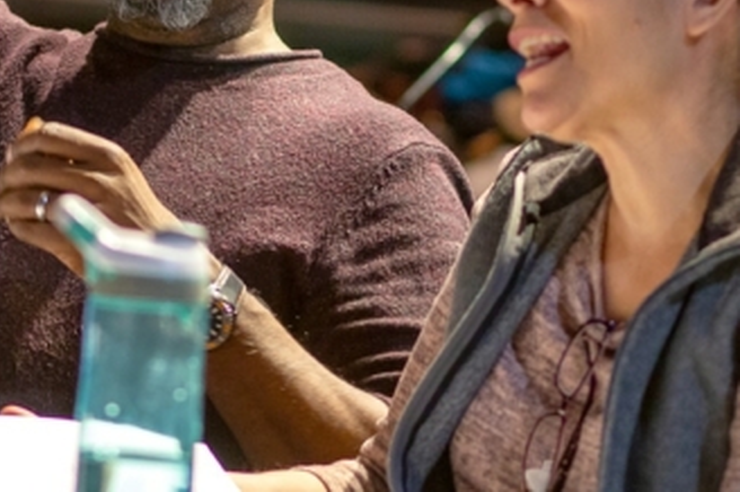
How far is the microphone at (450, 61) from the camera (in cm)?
418.7
